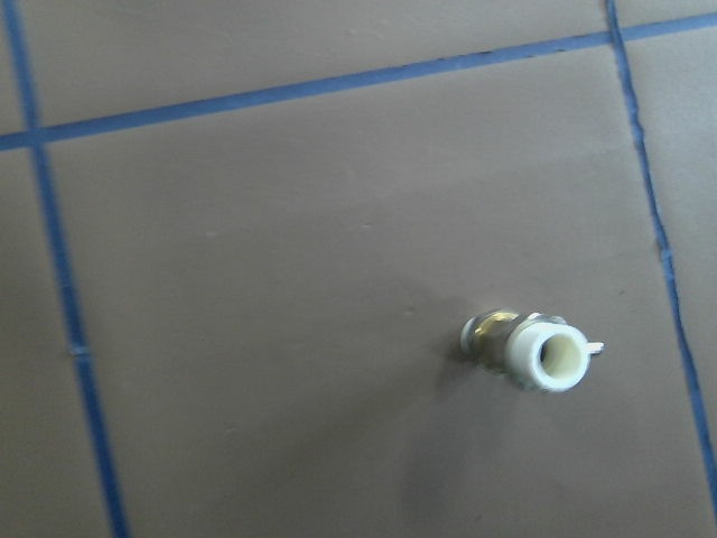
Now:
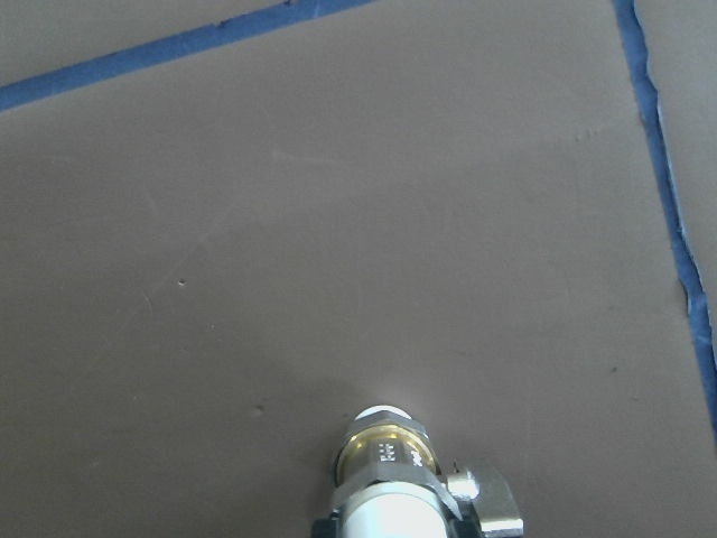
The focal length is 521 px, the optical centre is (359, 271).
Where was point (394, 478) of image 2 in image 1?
[541, 312]
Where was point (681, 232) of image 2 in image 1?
[657, 211]
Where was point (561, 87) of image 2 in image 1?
[593, 124]
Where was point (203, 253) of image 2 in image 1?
[381, 206]
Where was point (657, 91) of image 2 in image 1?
[643, 130]
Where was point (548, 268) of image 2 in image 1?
[585, 228]
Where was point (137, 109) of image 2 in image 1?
[345, 113]
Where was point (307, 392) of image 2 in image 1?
[442, 299]
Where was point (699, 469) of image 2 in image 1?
[669, 354]
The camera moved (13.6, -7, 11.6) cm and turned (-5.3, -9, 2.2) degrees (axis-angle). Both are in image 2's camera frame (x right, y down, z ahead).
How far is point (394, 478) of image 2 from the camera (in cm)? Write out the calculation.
In image 1: (541, 312)
Lens distortion: small
Without the rotation = (541, 312) rotated by (5.3, 9, -2.2) degrees = (639, 256)
Disparity in x = 639 − 394 = 245 px
Pixels from centre = 639 − 359 = 280 px
Depth = (focal length × move right − pixels from centre × move ahead) / disparity = (521 × 13.6 − 280 × 11.6) / 245 = (7085.6 − 3248) / 245 = 3837.6 / 245 = 15.7 cm
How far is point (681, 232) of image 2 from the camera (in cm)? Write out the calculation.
In image 1: (657, 211)
Lens distortion: small
Without the rotation = (657, 211) rotated by (5.3, 9, -2.2) degrees = (780, 137)
Disparity in x = 780 − 681 = 99 px
Pixels from centre = 780 − 359 = 421 px
Depth = (focal length × move right − pixels from centre × move ahead) / disparity = (521 × 13.6 − 421 × 11.6) / 99 = (7085.6 − 4883.6) / 99 = 2202 / 99 = 22.2 cm
